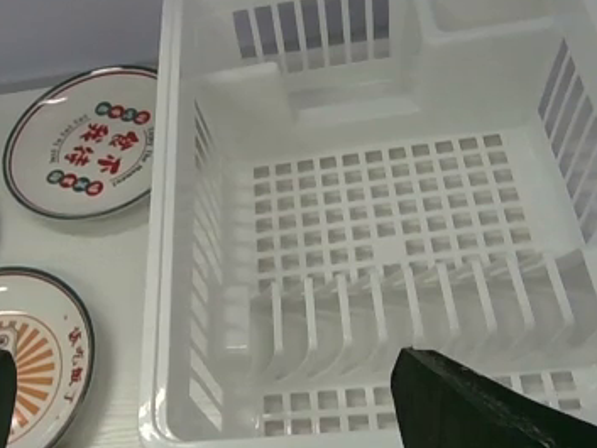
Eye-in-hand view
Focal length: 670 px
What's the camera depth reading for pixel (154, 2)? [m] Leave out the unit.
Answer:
0.687
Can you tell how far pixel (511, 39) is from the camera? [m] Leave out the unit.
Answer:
0.540
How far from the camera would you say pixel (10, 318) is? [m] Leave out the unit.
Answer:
0.552
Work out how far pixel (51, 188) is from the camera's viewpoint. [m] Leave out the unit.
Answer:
0.632
